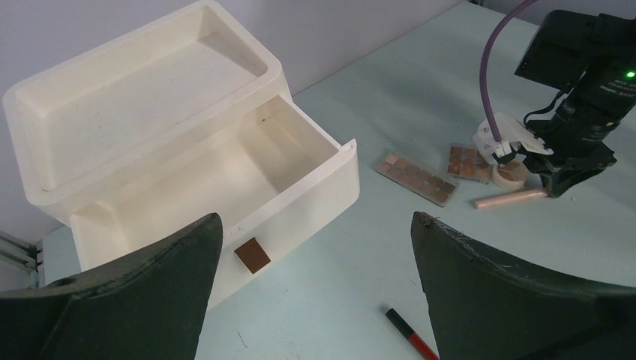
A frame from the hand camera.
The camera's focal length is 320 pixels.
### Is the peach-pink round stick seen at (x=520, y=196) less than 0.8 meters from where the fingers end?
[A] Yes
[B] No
[A]

